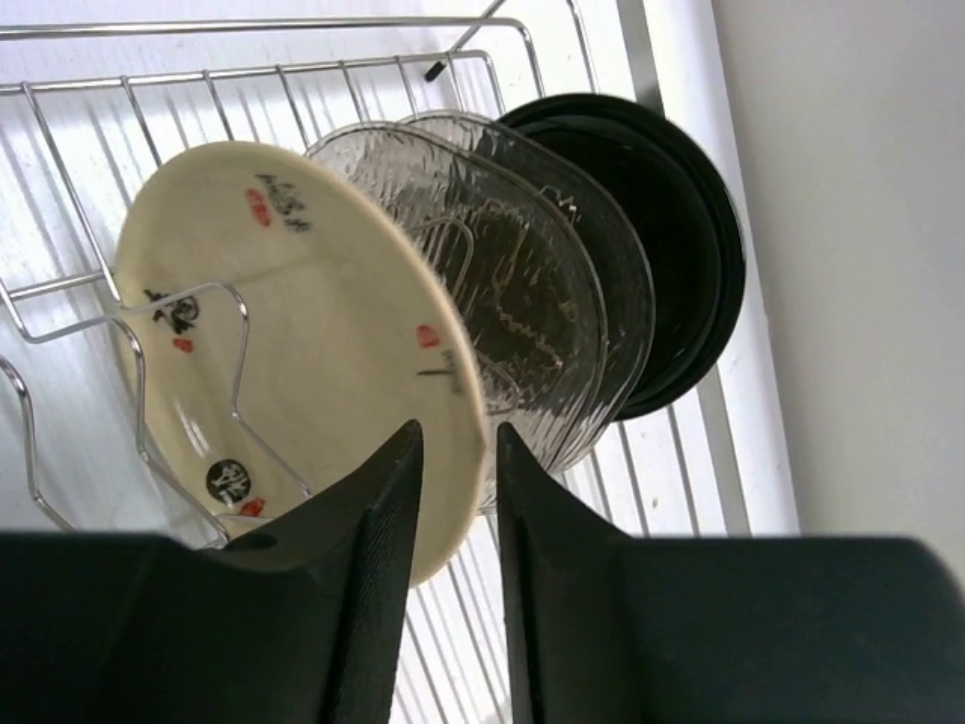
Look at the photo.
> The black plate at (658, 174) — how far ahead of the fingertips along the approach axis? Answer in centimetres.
The black plate at (658, 174): 13cm.
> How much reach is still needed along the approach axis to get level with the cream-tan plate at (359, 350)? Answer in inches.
That'd be 1in.
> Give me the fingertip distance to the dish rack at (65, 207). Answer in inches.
It's 7in.
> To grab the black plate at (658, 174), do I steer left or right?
For the black plate at (658, 174), it's right.
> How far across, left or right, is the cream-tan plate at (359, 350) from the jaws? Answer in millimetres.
28mm left, more or less.
